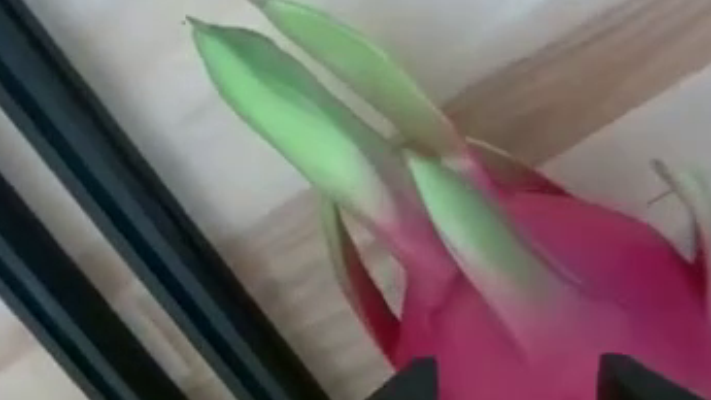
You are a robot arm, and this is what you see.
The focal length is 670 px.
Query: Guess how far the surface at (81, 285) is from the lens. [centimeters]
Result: ~27.8 cm
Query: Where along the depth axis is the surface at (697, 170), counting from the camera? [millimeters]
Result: ~208 mm
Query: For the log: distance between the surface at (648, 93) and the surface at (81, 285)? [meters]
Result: ~0.223 m
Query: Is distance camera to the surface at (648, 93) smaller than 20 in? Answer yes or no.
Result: yes
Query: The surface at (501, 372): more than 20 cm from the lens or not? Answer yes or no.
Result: no
